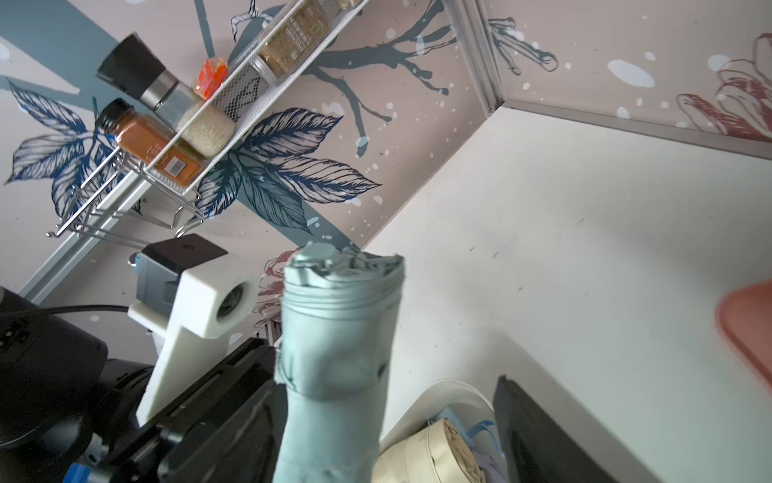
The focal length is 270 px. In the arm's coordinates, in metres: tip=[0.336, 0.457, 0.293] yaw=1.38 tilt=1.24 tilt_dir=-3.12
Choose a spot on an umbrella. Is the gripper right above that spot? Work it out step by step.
Umbrella: pixel (337, 354)
Where the gripper would land: (530, 460)
Gap right in the picture ~ -0.018 m
Gap up in the picture ~ 0.013 m
Picture right, in the arm's axes = (cos(yaw), sin(yaw)) = (cos(1.38), sin(1.38)) = (0.190, 0.982)
Picture up, in the arm's axes = (-sin(yaw), cos(yaw)) = (-0.982, 0.190)
Move = gap right * picture right + gap up * picture up = -0.018 * (0.190, 0.982) + 0.013 * (-0.982, 0.190) = (-0.016, -0.015) m
New position = tip + move = (0.336, 0.457) + (-0.016, -0.015) = (0.320, 0.442) m
Distance to move = sqrt((-0.016)**2 + (-0.015)**2) = 0.022 m
Lined up (within 0.02 m)? 0.022 >= 0.02, so no
